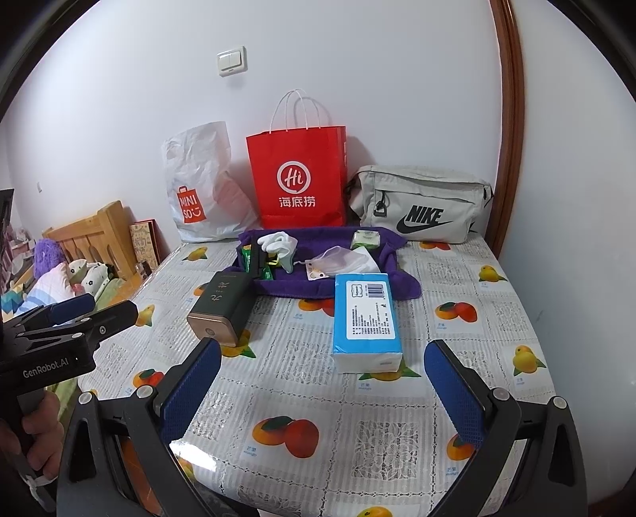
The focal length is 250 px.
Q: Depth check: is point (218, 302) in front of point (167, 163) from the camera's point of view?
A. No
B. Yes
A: B
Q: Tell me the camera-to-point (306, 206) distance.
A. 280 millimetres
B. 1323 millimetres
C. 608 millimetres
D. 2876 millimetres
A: C
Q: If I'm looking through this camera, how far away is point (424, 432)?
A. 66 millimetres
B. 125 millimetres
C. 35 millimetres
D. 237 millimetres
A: D
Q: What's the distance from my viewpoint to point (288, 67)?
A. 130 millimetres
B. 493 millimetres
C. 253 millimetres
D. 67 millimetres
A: B
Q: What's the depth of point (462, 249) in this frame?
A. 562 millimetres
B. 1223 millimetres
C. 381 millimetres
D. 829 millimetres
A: A
